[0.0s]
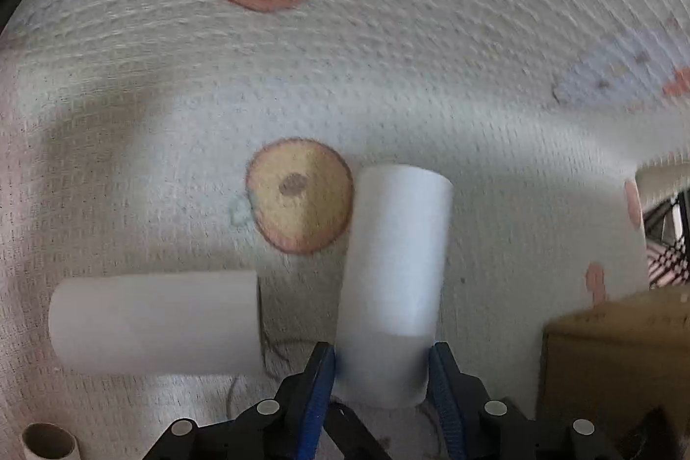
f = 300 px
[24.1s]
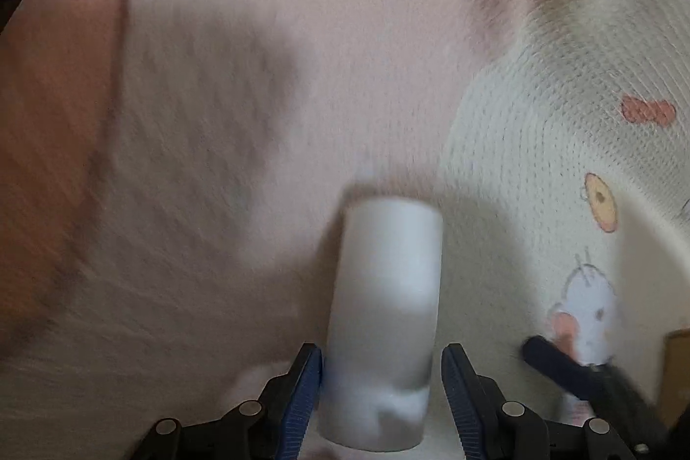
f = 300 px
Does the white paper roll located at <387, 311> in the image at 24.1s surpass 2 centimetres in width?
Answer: Yep.
